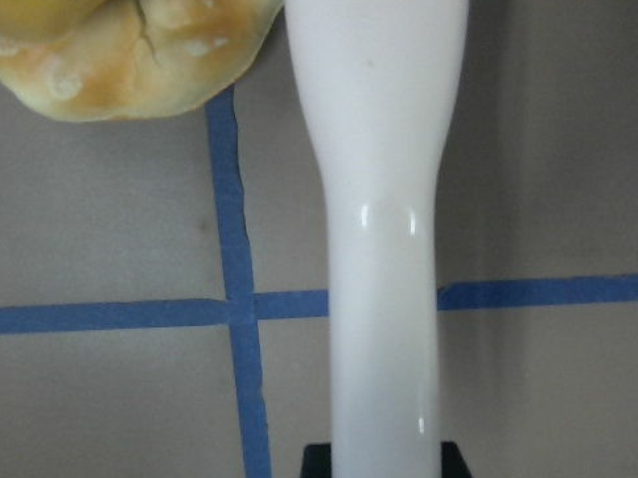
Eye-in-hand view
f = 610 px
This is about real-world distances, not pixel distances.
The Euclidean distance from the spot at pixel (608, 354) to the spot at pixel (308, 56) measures 150 mm.
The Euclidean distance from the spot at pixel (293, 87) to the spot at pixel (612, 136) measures 100 mm.
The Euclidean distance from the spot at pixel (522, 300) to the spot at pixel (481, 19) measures 91 mm.
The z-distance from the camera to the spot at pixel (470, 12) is 182 mm.
